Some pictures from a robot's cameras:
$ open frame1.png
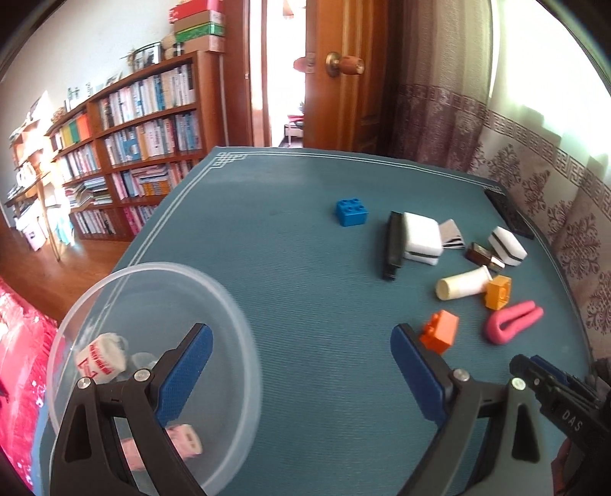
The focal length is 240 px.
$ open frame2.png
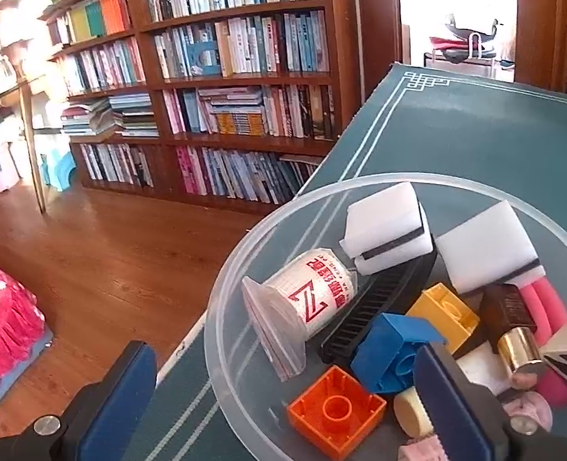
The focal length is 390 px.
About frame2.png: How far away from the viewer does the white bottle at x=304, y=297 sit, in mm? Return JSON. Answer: {"value_mm": 183}
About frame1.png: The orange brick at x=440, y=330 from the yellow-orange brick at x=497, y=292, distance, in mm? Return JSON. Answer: {"value_mm": 108}
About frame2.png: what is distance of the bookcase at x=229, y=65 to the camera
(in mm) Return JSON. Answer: {"value_mm": 1290}
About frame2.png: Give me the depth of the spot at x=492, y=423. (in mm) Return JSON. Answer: {"value_mm": 68}
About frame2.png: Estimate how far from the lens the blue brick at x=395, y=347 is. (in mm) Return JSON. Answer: {"value_mm": 143}
